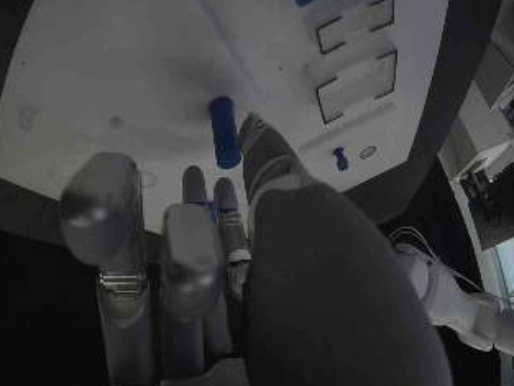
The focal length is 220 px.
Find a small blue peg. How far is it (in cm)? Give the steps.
Position in the image: (225, 130)
Endpoints: (219, 98), (229, 168)
Apparent size = √((229 − 219)² + (168 − 98)²) = 71 px
Real size ≈ 4.1 cm
Depth = focal length × real size / apparent size = 220 × 4.1 / 71 = 12.7 cm
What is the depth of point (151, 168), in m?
0.178
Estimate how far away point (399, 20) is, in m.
0.121
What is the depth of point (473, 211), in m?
1.323
